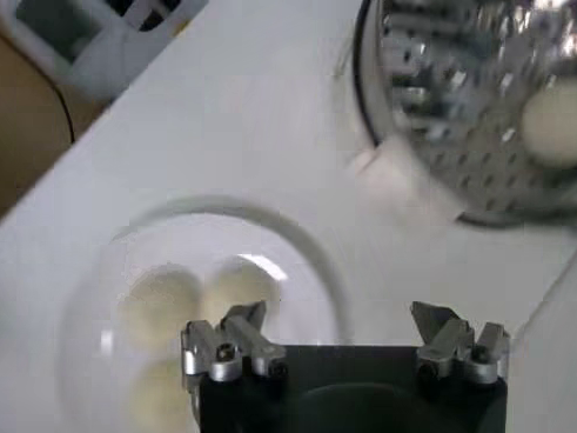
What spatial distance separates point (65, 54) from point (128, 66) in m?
0.15

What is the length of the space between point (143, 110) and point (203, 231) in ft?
0.52

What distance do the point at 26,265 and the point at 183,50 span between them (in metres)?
0.30

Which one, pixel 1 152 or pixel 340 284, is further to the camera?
pixel 1 152

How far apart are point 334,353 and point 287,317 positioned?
1.037 feet

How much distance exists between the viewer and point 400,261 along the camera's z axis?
1.622 feet

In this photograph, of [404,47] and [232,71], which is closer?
[404,47]

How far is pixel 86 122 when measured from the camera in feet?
3.63

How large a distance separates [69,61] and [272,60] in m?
0.70

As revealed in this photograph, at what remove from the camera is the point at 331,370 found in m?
0.15

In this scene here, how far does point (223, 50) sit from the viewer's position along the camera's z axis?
476 mm

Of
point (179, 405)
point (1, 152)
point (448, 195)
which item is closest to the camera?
point (448, 195)

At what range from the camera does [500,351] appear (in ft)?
0.48

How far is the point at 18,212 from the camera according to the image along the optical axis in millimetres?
451

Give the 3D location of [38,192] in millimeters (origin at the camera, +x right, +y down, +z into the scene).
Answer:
(-279, -27, 454)

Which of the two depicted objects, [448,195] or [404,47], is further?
[404,47]

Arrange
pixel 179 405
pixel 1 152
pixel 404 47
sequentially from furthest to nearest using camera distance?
pixel 1 152, pixel 179 405, pixel 404 47

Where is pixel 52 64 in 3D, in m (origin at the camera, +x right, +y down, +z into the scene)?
(-0.554, -0.358, 0.953)

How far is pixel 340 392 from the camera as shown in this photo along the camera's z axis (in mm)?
136

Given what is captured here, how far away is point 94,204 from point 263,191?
7.62 inches

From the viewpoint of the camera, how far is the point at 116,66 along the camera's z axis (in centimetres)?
95.1

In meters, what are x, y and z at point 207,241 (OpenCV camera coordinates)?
(-0.094, 0.030, 0.459)

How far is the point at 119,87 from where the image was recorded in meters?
0.96
